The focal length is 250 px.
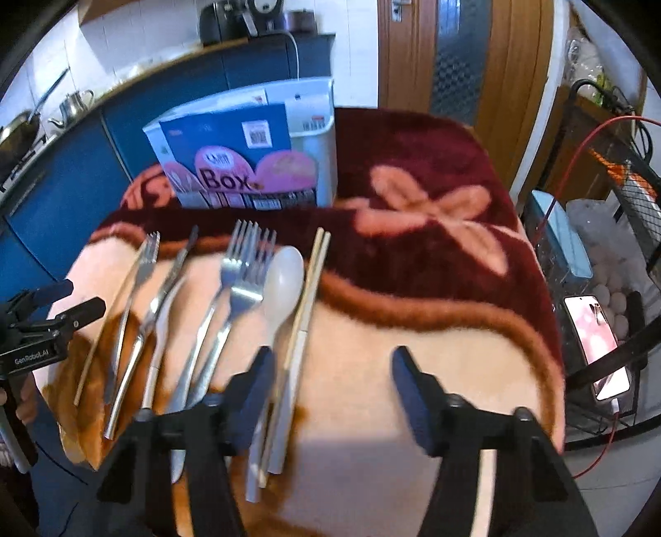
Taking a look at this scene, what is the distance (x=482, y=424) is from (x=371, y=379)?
0.08m

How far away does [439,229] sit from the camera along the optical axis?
7.97 inches

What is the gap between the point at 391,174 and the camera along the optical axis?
25.6 centimetres

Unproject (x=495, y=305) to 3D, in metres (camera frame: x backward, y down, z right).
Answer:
(-0.159, 0.014, 0.122)

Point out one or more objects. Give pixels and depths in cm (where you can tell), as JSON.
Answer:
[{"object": "knife", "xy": [153, 314], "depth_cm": 16.7}, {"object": "pale spoon", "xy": [161, 343], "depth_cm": 15.6}, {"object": "blanket", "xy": [434, 347], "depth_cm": 14.8}, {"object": "white spoon", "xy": [281, 285], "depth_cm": 16.6}, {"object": "lone chopstick", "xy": [93, 348]}, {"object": "box", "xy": [248, 153], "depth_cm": 17.4}]

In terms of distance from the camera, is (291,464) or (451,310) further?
(451,310)

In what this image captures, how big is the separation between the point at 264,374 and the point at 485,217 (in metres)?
0.26

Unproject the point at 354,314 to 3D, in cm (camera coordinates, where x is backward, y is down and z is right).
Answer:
(-16.5, 1.8, 1.5)

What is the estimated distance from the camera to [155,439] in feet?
0.17

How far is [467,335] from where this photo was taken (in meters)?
0.15

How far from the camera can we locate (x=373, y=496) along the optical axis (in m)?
0.10

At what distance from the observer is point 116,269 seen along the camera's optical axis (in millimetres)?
207

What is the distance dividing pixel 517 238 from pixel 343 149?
0.23 meters

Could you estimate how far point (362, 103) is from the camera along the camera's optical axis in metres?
1.20

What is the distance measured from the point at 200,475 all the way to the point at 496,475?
89 millimetres

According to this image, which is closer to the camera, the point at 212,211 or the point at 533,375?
the point at 533,375

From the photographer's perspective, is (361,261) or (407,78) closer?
(361,261)

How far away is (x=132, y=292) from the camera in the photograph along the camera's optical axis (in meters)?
0.19
